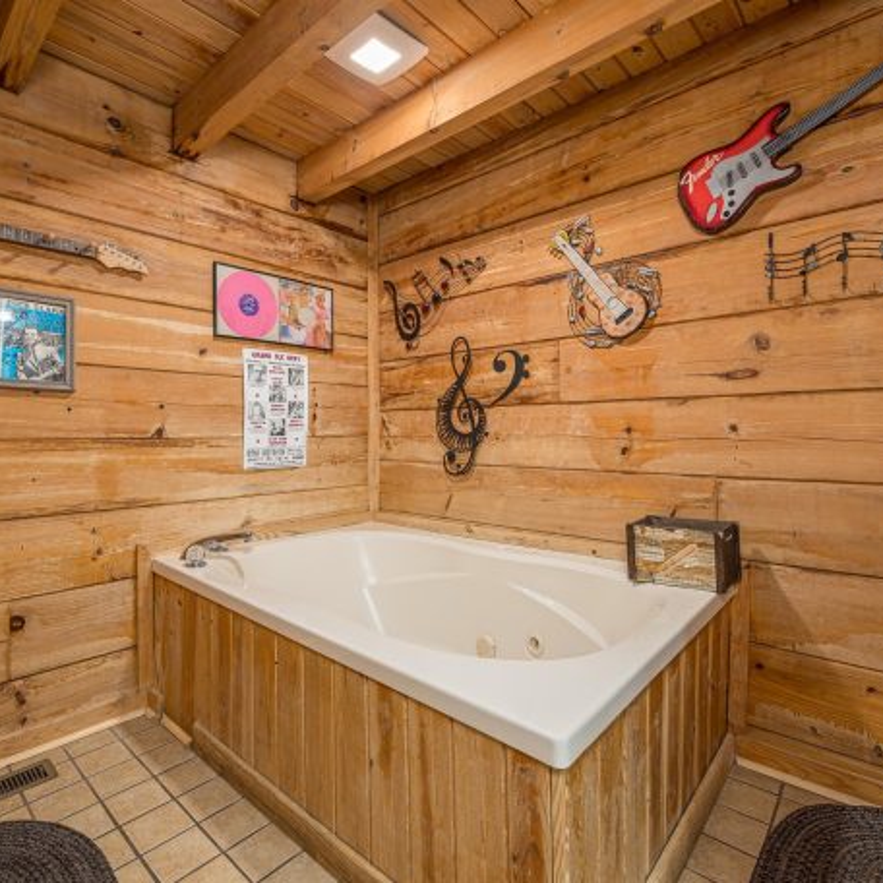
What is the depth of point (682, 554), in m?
1.60
